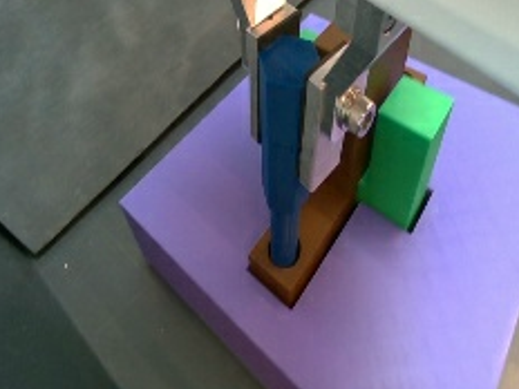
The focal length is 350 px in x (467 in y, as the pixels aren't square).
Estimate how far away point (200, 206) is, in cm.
23.3
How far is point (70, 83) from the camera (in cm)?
30.3
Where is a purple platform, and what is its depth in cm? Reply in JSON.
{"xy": [392, 358], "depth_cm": 17.7}
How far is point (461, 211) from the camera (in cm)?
21.8
